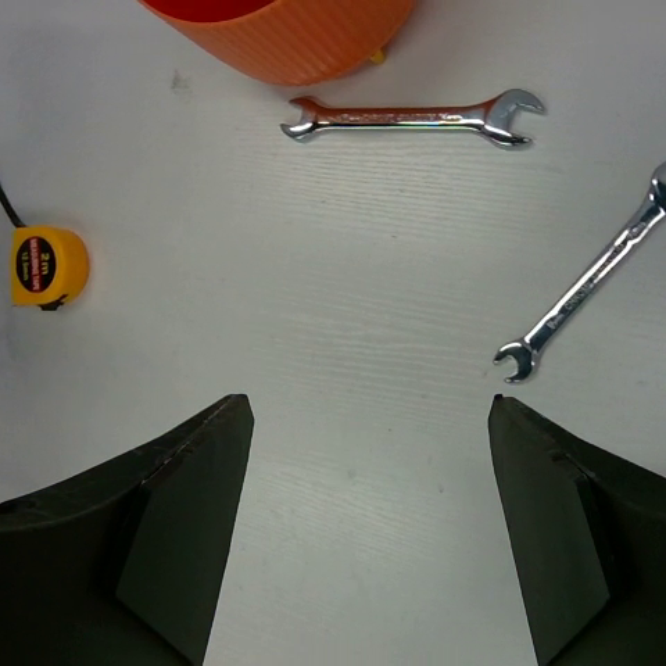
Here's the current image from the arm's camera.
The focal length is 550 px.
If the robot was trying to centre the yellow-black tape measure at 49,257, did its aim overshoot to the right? yes
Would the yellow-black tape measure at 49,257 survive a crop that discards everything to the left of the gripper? no
